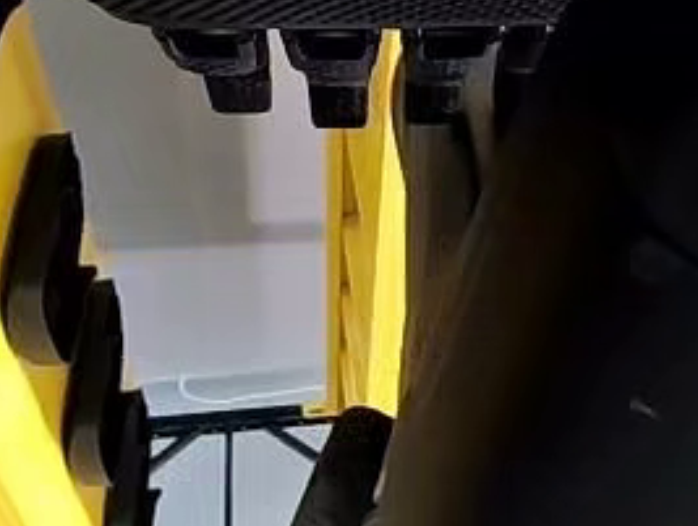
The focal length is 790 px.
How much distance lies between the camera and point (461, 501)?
76mm

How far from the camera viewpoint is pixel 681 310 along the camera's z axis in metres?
0.06

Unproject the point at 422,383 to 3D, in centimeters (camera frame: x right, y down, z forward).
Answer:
(0.8, 1.2, 8.3)

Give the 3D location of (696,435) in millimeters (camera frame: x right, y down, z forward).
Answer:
(30, 15, 69)

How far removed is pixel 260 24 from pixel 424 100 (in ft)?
0.24

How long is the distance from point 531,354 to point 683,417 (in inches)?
0.56

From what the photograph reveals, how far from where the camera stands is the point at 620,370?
67 mm

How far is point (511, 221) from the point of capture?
0.229 ft

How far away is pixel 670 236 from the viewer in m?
0.06

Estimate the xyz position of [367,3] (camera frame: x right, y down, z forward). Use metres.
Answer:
(0.002, -0.028, 0.084)

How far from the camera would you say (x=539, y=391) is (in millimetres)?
68

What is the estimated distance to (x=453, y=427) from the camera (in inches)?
2.93

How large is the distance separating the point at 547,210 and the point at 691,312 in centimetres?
1.4

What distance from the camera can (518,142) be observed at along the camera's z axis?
0.231 ft

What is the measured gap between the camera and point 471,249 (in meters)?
0.08
